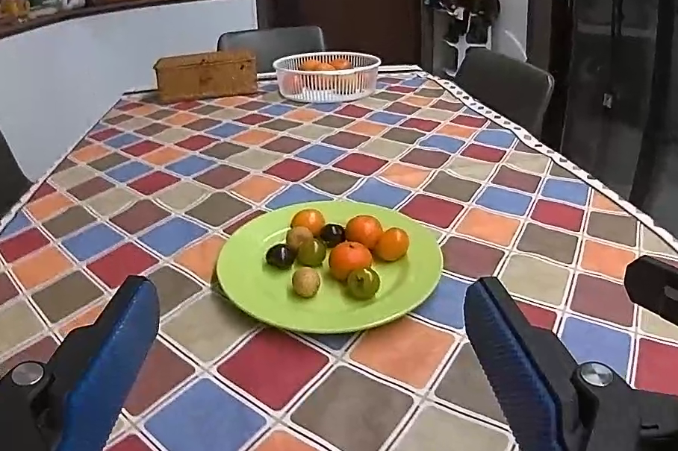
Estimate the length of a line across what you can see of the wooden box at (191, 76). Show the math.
True span: about 24.9 cm
Edge pixels: (156, 80), (255, 70)
Span in the image = sqrt((255 - 156)^2 + (80 - 70)^2) = 100 px
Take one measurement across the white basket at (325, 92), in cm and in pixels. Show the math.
True span: about 24.2 cm
Edge pixels: (274, 75), (377, 78)
Span in the image = sqrt((377 - 274)^2 + (78 - 75)^2) = 103 px
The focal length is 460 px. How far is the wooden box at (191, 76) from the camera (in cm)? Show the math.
Distance = focal length * true span / span in the image = 460 * 24.9 / 100 = 114.5 cm
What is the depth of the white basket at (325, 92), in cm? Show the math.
Distance = focal length * true span / span in the image = 460 * 24.2 / 103 = 108.1 cm
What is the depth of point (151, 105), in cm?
109.1
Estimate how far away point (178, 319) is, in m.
0.386
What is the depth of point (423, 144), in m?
0.761
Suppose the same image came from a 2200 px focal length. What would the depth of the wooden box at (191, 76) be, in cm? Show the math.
Distance = focal length * true span / span in the image = 2200 * 24.9 / 100 = 547.8 cm
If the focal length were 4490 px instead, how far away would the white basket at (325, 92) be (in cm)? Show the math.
Distance = focal length * true span / span in the image = 4490 * 24.2 / 103 = 1054.9 cm
